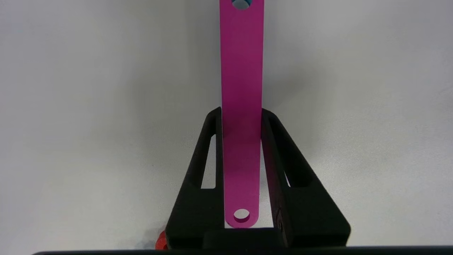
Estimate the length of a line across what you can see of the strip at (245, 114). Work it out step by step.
Real size ~ 1.9 cm
Edges: (222, 114), (261, 114)
Apparent size = 261 - 222 = 39 px
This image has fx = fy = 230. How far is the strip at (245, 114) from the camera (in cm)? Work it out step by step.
Distance = focal length * real size / apparent size = 230 * 1.9 / 39 = 11.2 cm
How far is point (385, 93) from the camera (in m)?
0.127
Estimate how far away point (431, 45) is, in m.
0.120
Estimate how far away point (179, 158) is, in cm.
14.1
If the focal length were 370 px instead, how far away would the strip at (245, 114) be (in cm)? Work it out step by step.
Distance = focal length * real size / apparent size = 370 * 1.9 / 39 = 18.0 cm
